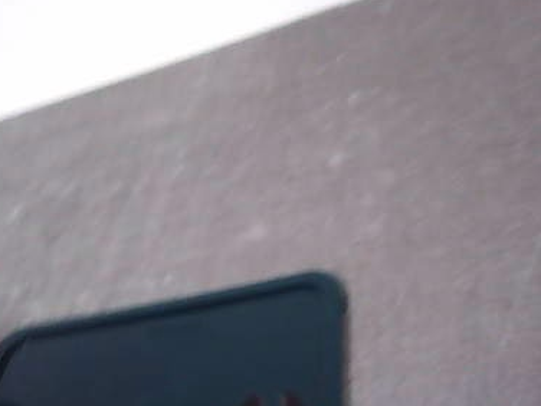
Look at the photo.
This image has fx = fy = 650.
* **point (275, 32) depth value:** 0.730 m.
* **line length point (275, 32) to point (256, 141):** 0.202 m.
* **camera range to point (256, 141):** 0.578 m.
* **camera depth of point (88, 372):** 0.426 m.
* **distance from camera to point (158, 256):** 0.501 m.
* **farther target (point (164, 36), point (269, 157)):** Point (164, 36).
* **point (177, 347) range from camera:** 0.413 m.
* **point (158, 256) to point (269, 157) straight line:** 0.127 m.
